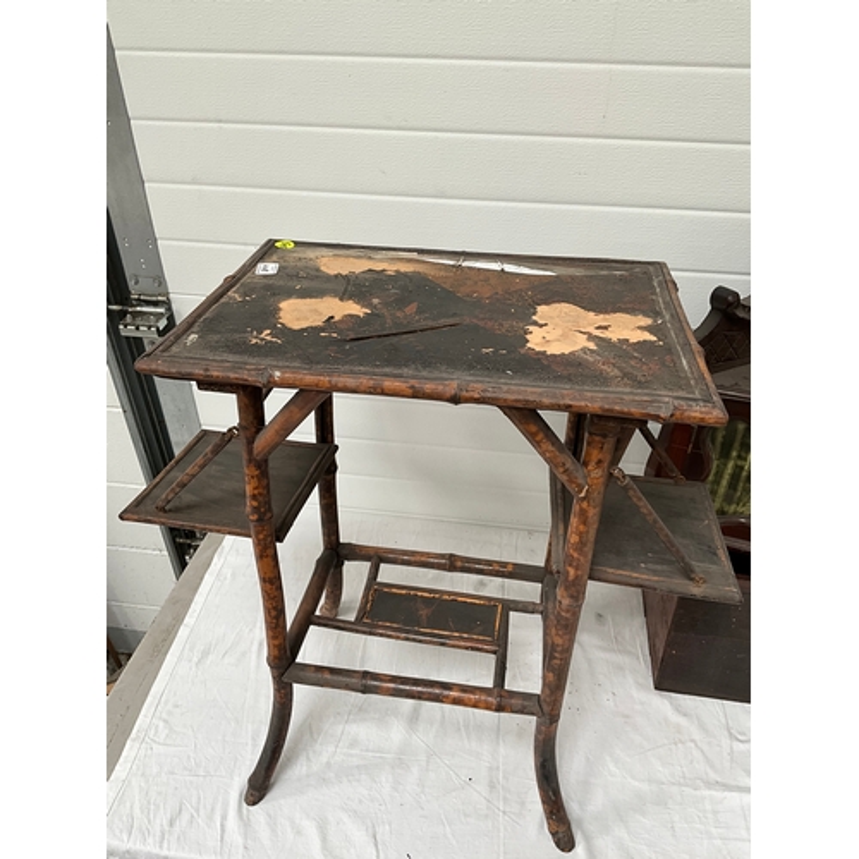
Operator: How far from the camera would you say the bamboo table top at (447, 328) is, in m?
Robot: 0.970 m
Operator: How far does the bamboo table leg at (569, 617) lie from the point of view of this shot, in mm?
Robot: 1024 mm
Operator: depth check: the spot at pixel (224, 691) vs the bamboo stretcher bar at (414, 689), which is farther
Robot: the spot at pixel (224, 691)
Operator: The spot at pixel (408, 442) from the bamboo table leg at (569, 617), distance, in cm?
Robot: 60.1 cm
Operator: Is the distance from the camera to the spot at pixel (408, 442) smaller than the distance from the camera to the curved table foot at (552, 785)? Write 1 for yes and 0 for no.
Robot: 0
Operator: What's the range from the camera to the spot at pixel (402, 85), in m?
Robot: 1.229 m
